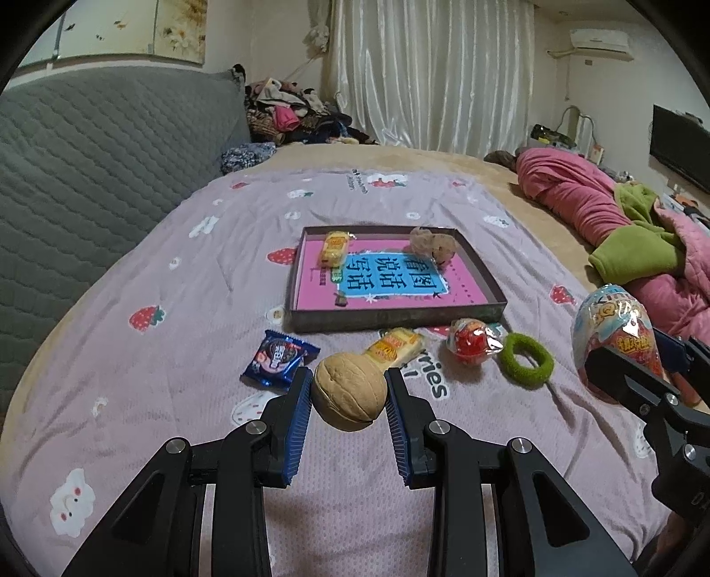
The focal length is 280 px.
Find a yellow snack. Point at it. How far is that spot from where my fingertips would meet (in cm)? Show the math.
Where the fingertips would meet: pixel (350, 375), depth ≈ 13.1 cm
Yellow snack: pixel (400, 345), depth ≈ 29.8 cm
Ahead = object depth - fingertip depth = 29.8 - 13.1 = 16.7 cm
Right of the fingertips ≈ 5.5 cm
Down from the fingertips ≈ 1.1 cm
Total distance = √(ahead² + right² + down²) = √(16.7² + 5.5² + 1.1²) = 17.6 cm
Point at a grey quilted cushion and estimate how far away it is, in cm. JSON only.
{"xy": [141, 157], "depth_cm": 55.0}
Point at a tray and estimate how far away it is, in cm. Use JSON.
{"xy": [390, 287], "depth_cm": 41.4}
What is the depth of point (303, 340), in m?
0.338
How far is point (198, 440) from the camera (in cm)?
21.5
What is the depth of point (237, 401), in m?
0.254
